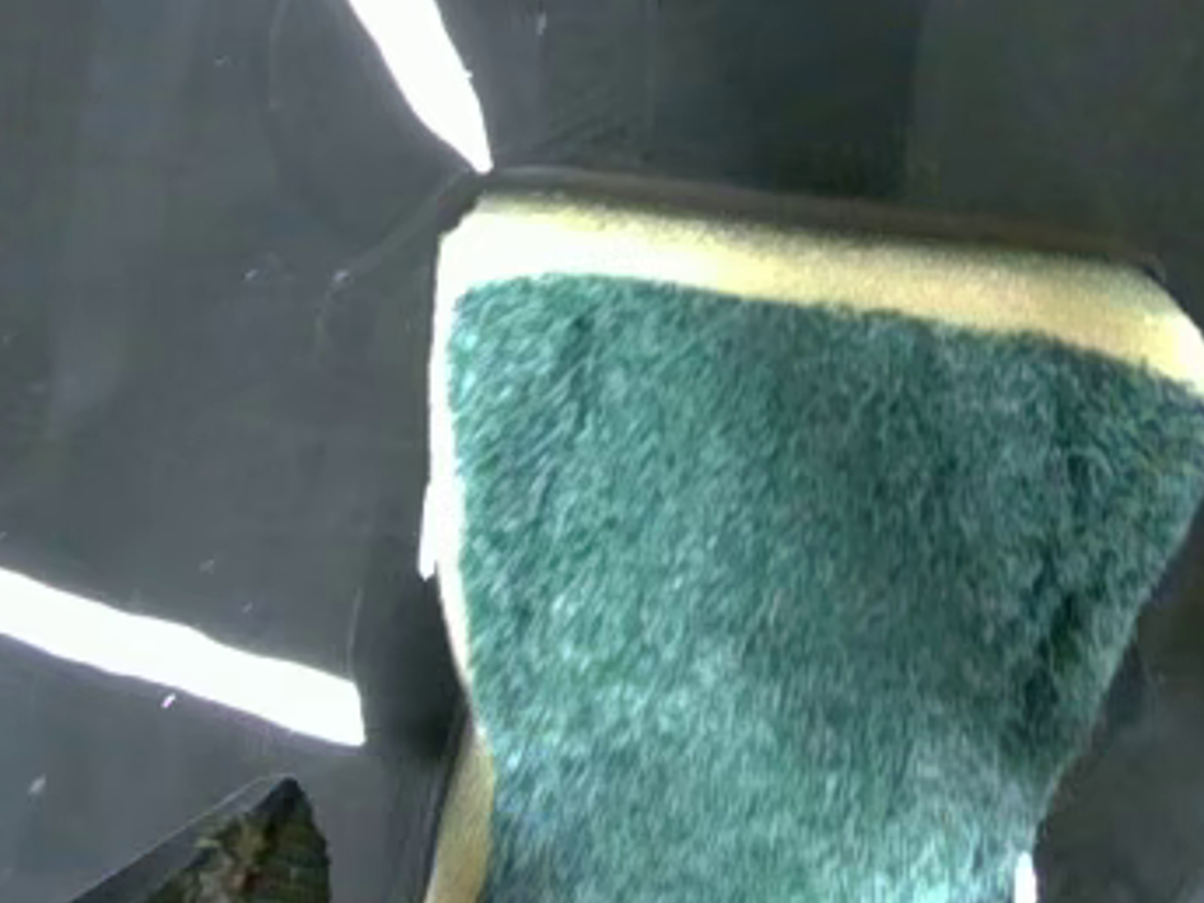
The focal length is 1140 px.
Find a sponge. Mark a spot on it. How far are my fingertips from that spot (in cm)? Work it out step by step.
Where the fingertips would meet: at (764, 841), depth ≈ 9.5 cm
Sponge: at (824, 453), depth ≈ 7.4 cm
Forward = object depth - fingertip depth = 7.4 - 9.5 = -2.1 cm
Right of the fingertips ≈ 0.4 cm
Down from the fingertips ≈ -3.3 cm
Distance = √(forward² + right² + down²) = √((-2.1)² + 0.4² + (-3.3)²) = 3.9 cm
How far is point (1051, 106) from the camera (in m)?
0.094
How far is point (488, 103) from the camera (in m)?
0.093
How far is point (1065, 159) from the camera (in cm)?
9.5
